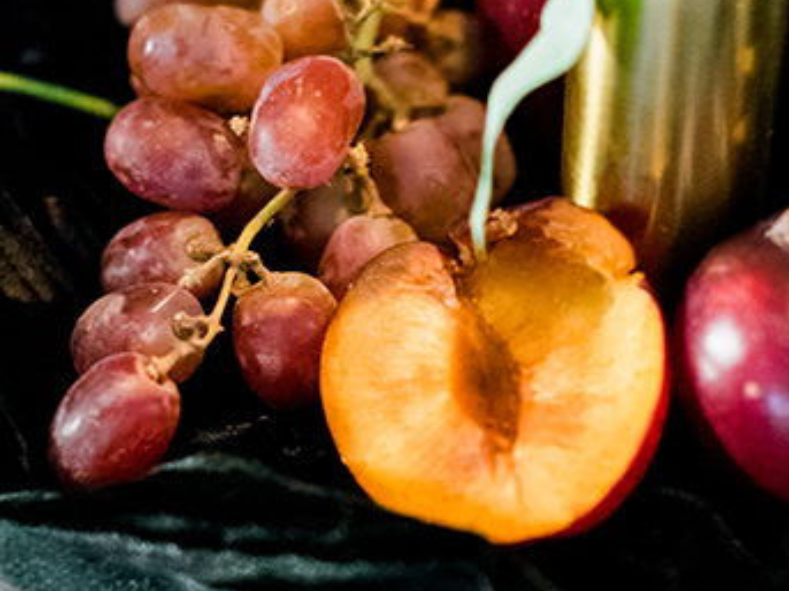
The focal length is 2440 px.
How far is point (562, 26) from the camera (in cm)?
37.1
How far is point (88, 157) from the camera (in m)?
0.465
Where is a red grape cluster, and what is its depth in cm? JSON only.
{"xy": [263, 157], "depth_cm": 41.1}
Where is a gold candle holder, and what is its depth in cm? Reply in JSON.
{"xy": [684, 63], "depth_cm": 39.9}
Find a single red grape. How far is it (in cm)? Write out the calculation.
Position in the image: (203, 56)
Endpoints: (127, 47), (281, 63)
Size in the image = sqrt((281 - 127)^2 + (63 - 47)^2) = 155 px
Real size: about 2.7 cm
Depth = focal length * real size / size in the image = 2440 * 2.7 / 155 = 42.5 cm
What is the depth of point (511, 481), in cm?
39.0
